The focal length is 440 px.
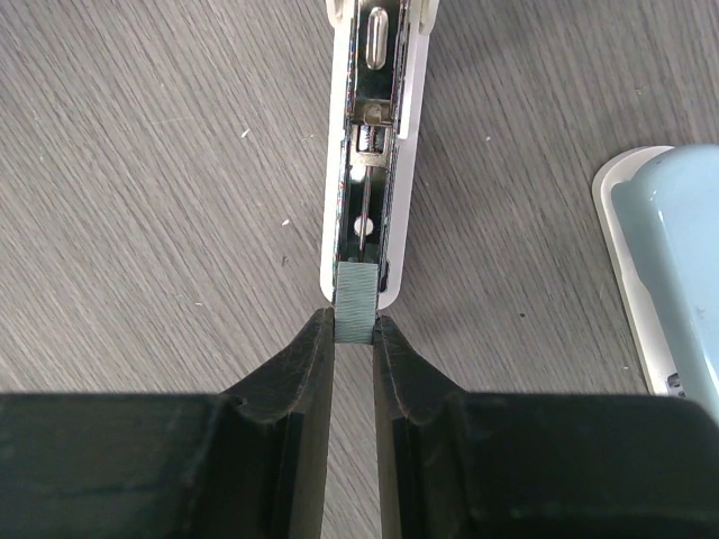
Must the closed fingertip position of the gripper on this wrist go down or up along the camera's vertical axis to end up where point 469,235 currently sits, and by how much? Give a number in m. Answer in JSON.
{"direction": "up", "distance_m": 0.030}

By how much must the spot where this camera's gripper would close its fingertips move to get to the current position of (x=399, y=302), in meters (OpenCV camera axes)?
(0.018, -0.005, 0.021)

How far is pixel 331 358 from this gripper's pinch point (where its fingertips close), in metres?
0.030

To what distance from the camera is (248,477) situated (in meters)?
0.049

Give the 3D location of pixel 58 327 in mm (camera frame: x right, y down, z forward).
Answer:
(-127, 24, 182)

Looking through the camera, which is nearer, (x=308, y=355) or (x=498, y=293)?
(x=308, y=355)

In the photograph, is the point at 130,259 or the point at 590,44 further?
the point at 130,259

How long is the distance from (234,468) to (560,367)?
16.1cm

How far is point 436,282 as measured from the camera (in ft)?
0.548

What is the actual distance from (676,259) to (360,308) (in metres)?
0.090

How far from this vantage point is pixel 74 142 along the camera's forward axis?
0.160 m

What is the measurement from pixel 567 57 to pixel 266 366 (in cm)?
13.5

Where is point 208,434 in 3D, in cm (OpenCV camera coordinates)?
(-1.3, 1.4, 3.6)

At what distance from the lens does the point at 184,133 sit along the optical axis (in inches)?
6.17

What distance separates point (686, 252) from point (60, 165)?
0.686 ft

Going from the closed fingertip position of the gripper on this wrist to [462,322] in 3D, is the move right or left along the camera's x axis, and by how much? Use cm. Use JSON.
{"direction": "right", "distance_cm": 4.2}

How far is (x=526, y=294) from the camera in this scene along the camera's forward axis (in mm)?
166

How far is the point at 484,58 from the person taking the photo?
0.144 metres

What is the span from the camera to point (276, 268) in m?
0.169

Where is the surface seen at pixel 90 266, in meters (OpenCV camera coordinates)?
(-0.108, -0.001, 0.174)

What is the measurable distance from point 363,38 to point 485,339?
11.6 centimetres

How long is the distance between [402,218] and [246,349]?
0.281 feet

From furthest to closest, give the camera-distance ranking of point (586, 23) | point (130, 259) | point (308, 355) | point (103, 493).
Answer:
point (130, 259)
point (586, 23)
point (308, 355)
point (103, 493)

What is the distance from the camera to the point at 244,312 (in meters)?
0.175

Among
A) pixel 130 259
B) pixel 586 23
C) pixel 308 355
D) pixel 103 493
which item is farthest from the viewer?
pixel 130 259

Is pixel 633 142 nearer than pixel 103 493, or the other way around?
pixel 103 493

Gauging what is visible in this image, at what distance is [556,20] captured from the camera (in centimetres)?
14.0
